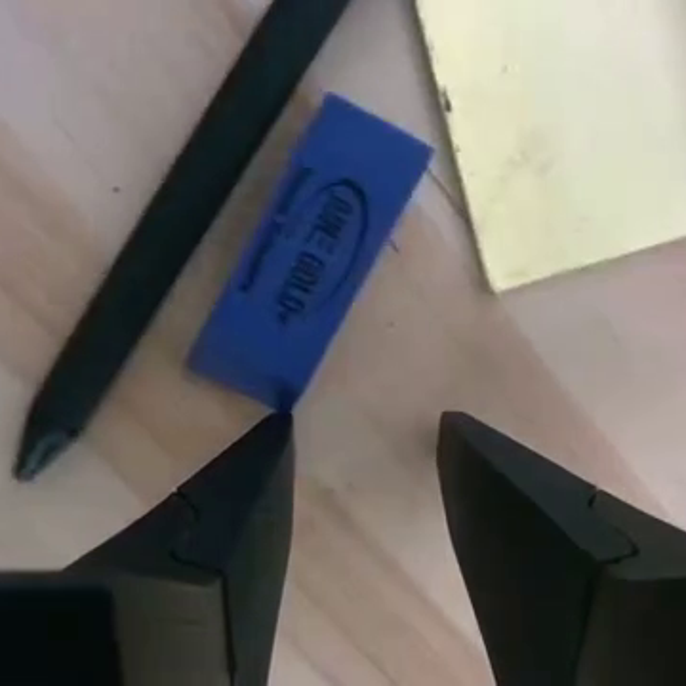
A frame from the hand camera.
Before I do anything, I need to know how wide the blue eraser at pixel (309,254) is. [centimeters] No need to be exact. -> Close to 2 centimeters.
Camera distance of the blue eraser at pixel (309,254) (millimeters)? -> The depth is 94 millimeters.
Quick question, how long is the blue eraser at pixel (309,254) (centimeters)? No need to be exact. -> Roughly 5 centimeters.
